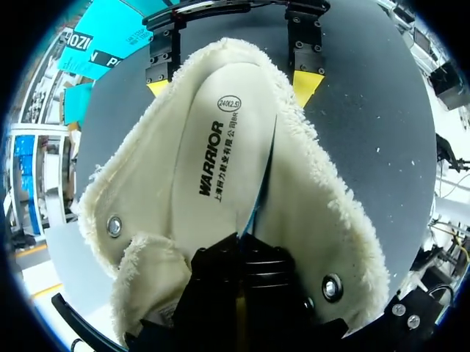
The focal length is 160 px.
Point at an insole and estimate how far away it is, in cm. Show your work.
Position in the image: (224, 152)
Edge pixels: (178, 151), (265, 171)
Apparent size = √((265 - 178)² + (171 - 151)²) = 89 px
Physical size ≈ 5.6 cm
Distance = focal length × physical size / apparent size = 160 × 5.6 / 89 = 10.1 cm
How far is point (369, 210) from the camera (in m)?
0.093
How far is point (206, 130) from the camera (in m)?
0.094
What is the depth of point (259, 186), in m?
0.093
